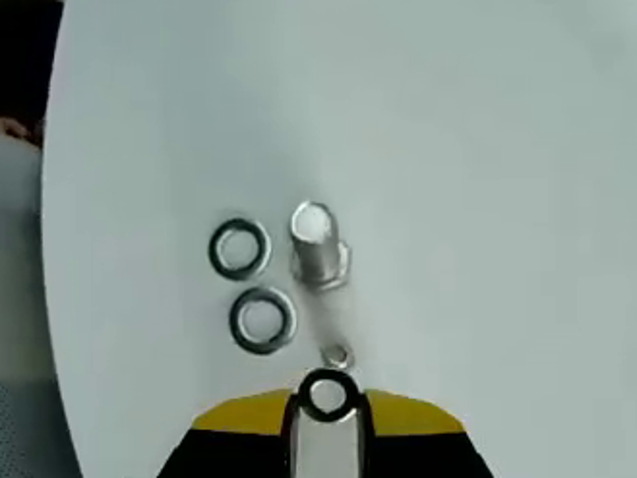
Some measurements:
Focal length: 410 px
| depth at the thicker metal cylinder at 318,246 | 0.15 metres |
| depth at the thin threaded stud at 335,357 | 0.20 metres |
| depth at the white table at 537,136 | 0.23 metres |
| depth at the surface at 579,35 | 0.26 metres |
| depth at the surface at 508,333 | 0.20 metres |
